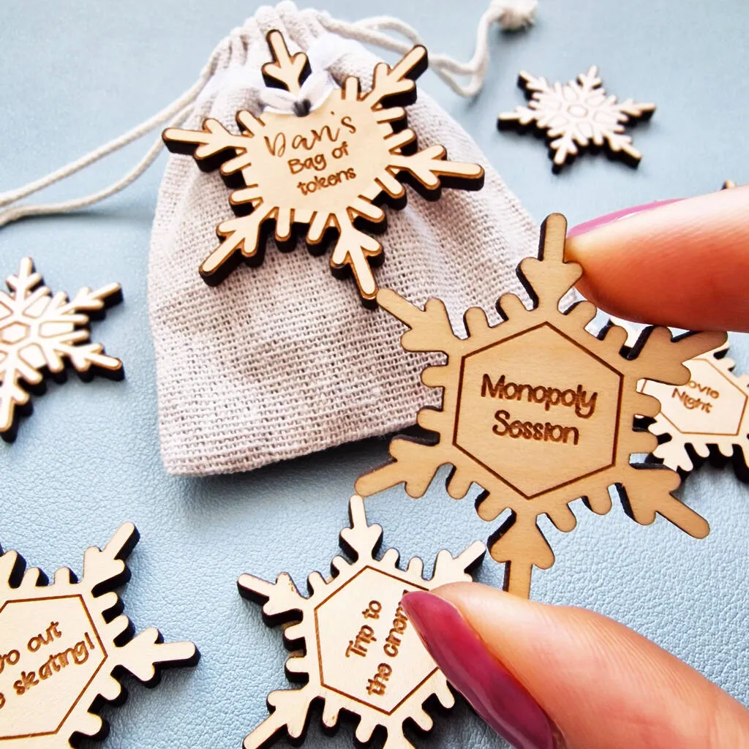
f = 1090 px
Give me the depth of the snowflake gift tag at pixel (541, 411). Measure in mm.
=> 163 millimetres.
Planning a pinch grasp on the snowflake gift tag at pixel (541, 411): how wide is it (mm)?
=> 59 millimetres.
